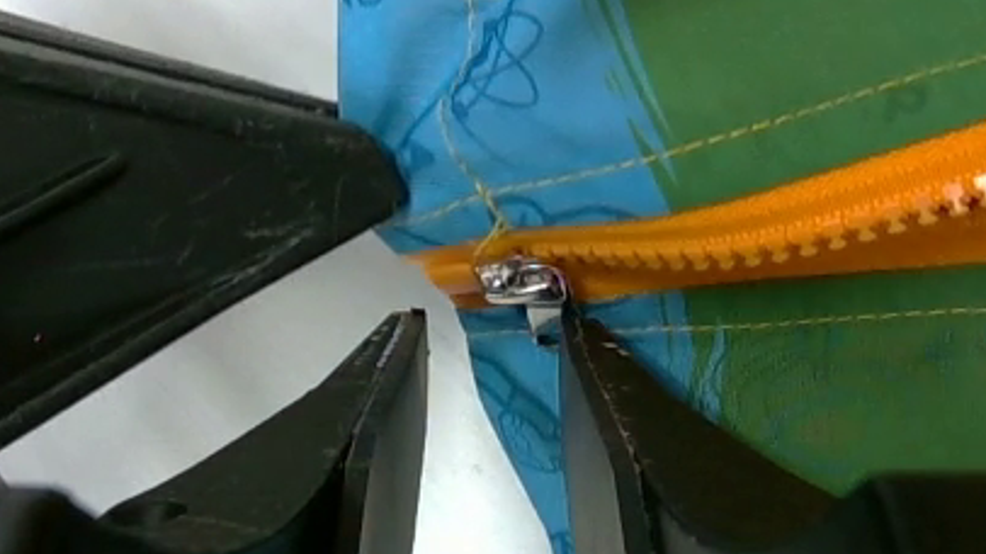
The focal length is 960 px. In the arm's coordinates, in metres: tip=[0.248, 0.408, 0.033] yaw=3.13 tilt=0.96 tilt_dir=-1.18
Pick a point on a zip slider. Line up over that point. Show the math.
Zip slider: at (516, 280)
Spot straight below the gripper: (493, 335)
Offset right in the image ≈ 0.009 m
Offset up in the image ≈ 0.009 m
Image right, in the arm's axes = (cos(yaw), sin(yaw)) = (cos(3.13), sin(3.13)) = (-1.000, 0.012)
Image up, in the arm's axes = (-sin(yaw), cos(yaw)) = (-0.012, -1.000)
Move = offset right * image right + offset up * image up = 0.009 * (-1.000, 0.012) + 0.009 * (-0.012, -1.000) = (-0.009, -0.009) m
Goal = tip + move = (0.248, 0.408) + (-0.009, -0.009) = (0.239, 0.399) m
Distance to move = sqrt((-0.009)^2 + (-0.009)^2) = 0.013 m
Lined up before the move (within 0.02 m)? 0.013 < 0.02, so yes
